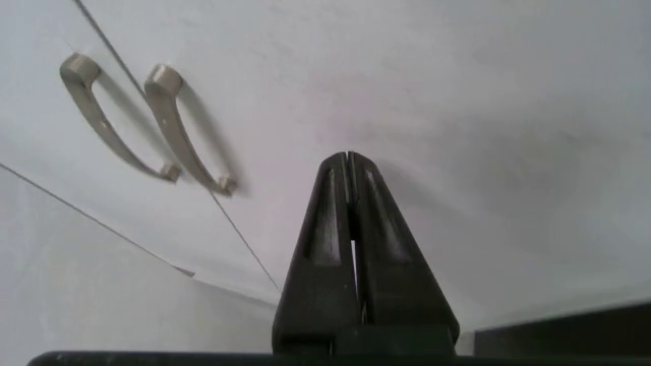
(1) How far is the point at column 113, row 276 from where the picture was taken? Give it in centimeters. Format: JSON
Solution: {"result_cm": 83.3}
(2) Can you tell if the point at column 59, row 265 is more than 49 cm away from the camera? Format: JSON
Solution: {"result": true}
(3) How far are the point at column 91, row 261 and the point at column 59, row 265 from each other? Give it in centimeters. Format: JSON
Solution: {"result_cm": 8.3}
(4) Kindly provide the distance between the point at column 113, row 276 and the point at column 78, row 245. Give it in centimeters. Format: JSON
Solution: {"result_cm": 15.0}
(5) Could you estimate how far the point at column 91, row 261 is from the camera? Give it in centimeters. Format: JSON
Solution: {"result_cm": 85.7}
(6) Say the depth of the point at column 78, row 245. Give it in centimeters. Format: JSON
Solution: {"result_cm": 88.2}
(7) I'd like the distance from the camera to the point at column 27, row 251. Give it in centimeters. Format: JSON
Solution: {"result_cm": 88.2}
